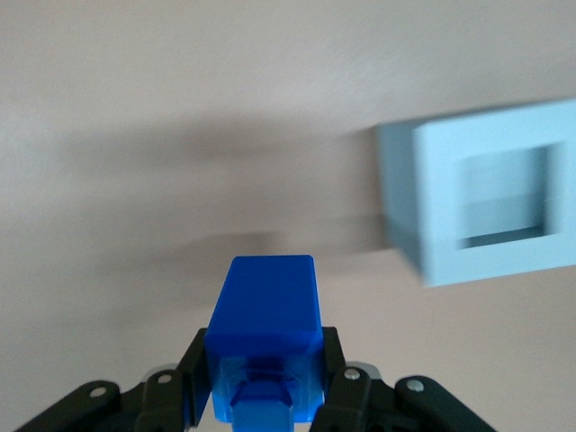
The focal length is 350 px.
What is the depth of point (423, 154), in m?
0.18
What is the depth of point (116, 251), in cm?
26.4
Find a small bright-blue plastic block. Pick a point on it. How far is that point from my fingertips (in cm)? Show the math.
Where the fingertips would meet: at (270, 335), depth ≈ 15.5 cm
Small bright-blue plastic block: at (263, 339), depth ≈ 13.1 cm
Ahead = object depth − fingertip depth = 13.1 − 15.5 = -2.4 cm
Right of the fingertips ≈ -0.1 cm
Down from the fingertips ≈ -0.7 cm
Total distance = √(ahead² + right² + down²) = √((-2.4)² + (-0.1)² + (-0.7)²) = 2.5 cm
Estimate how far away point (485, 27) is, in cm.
23.5
